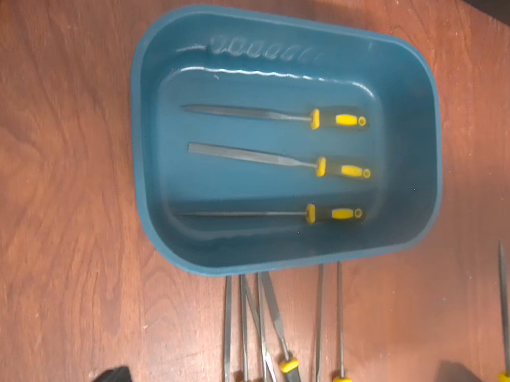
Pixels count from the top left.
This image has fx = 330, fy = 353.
**Hey, how wide's the storage box at (135, 132)?**
Best guess: 6.6 in.

